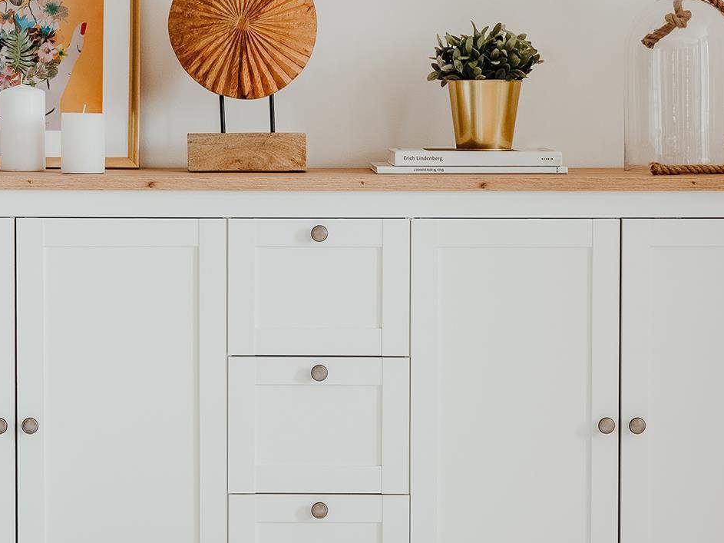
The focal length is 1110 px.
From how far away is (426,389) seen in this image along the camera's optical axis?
197 cm

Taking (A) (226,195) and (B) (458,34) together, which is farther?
(B) (458,34)

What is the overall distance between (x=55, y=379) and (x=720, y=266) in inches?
46.7

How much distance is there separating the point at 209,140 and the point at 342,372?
0.49 metres

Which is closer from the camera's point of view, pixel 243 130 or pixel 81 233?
pixel 81 233

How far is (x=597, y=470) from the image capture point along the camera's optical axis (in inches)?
78.2

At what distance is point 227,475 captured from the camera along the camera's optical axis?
1.95m

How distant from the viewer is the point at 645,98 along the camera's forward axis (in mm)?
2236

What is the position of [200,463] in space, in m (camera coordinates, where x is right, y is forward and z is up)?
(-0.29, 1.95, -0.34)

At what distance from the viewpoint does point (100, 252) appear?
193cm

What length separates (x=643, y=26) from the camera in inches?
88.1

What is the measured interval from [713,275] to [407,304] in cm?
54

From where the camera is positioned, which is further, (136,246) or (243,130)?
(243,130)

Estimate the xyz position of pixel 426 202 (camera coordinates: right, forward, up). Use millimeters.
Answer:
(112, 1946, 120)

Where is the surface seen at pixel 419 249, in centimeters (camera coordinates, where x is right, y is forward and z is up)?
(10, 195, 4)

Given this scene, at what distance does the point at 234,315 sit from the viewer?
6.38ft

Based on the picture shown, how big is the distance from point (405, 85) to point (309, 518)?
91cm

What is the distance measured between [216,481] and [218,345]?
0.24m

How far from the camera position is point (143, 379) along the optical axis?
1946mm

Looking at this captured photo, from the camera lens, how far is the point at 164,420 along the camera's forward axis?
1.95 m

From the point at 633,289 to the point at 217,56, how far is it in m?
0.88
